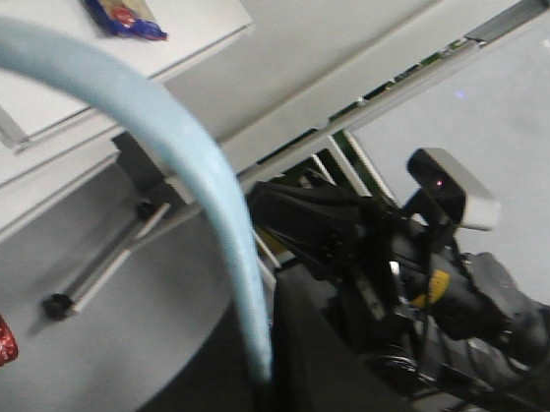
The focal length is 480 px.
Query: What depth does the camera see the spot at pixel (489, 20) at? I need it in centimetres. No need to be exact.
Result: Depth: 125 cm.
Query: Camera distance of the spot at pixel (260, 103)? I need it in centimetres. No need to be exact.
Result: Approximately 146 cm.
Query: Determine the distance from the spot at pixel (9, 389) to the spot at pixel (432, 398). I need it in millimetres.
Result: Looks like 983 mm.
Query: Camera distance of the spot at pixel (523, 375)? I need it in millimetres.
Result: Its depth is about 413 mm.
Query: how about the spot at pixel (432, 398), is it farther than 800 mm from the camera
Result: No.
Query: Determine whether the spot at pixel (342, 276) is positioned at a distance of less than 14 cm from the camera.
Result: No.
